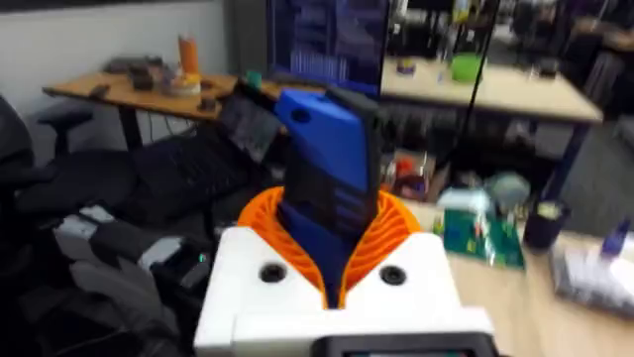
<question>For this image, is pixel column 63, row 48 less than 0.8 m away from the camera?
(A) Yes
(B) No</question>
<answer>B</answer>
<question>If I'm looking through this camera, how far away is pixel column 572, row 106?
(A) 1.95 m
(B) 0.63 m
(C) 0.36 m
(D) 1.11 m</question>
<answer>A</answer>
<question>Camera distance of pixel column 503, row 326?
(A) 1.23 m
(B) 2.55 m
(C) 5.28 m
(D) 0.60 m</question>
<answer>D</answer>
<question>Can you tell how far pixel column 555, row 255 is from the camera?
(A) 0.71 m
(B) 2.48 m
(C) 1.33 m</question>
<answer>A</answer>
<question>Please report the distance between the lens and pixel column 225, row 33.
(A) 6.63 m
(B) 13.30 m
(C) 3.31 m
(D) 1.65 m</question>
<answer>C</answer>
